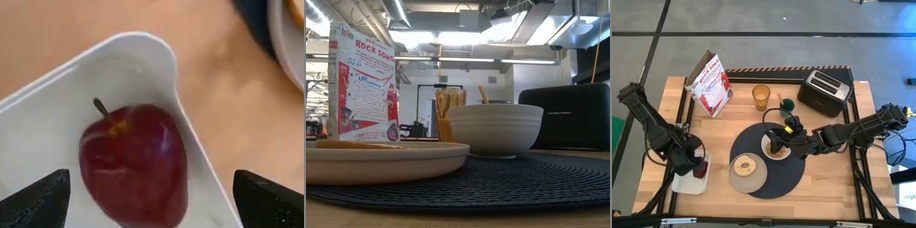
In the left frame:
Input: What's the camera depth reading for the red apple near (133, 167)? Reply in plain English.
Output: The distance between the lens and the red apple near (133, 167) is 15.0 cm.
Input: Between the spot at (55, 225) and the spot at (50, 152), which is nearer the lens? Reply in plain English.
Output: Of the spot at (50, 152) and the spot at (55, 225), the one in front from the camera's view is the spot at (55, 225).
Input: Checking: how far is the red apple near (133, 167) from the spot at (281, 188)? Reply in plain English.
Output: A string stretched from the red apple near (133, 167) to the spot at (281, 188) would measure 7.9 cm.
Input: Of the two, the spot at (205, 125) and the spot at (281, 188), which one is farther back? Reply in plain English.
Output: Between the spot at (205, 125) and the spot at (281, 188), the more distant from the lens is the spot at (205, 125).
Input: Is the distance from the camera to the spot at (146, 125) smaller than the distance from the camera to the spot at (211, 12)?
Output: Yes.
Input: Say the depth of the spot at (232, 111). Reply in plain English.
Output: The depth at the spot at (232, 111) is 24.5 cm.
